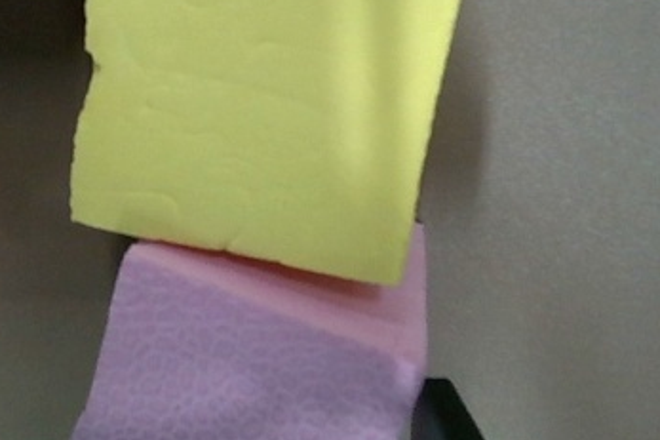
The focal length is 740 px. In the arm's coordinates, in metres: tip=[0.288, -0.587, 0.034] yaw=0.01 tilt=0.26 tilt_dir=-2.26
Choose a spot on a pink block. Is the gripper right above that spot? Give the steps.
Pink block: pixel (244, 414)
Going straight down, the gripper lands at: (197, 414)
Error right in the picture ≈ 0.014 m
Error up in the picture ≈ 0.017 m
Picture right, in the arm's axes = (cos(yaw), sin(yaw)) = (cos(0.01), sin(0.01)) = (1.000, 0.010)
Picture up, in the arm's axes = (-sin(yaw), cos(yaw)) = (-0.010, 1.000)
Move = error right * picture right + error up * picture up = 0.014 * (1.000, 0.010) + 0.017 * (-0.010, 1.000) = (0.014, 0.017) m
Goal = tip + move = (0.288, -0.587) + (0.014, 0.017) = (0.302, -0.570) m
Distance to move = sqrt(0.014^2 + 0.017^2) = 0.022 m
Lined up (within 0.02 m)? 0.022 >= 0.02, so no
